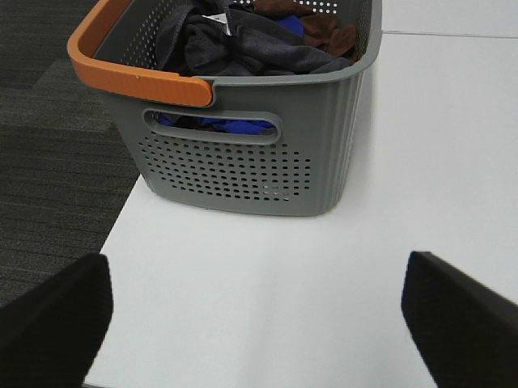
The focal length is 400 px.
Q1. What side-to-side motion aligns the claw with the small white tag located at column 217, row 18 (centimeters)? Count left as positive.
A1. +3.8

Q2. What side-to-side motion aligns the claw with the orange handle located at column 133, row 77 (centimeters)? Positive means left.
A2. +9.2

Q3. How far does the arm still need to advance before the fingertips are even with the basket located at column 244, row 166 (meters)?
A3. 0.257

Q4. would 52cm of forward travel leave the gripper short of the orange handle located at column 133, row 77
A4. No.

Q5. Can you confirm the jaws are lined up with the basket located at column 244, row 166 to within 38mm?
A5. No.

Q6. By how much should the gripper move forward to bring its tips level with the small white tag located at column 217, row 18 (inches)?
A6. 14.2

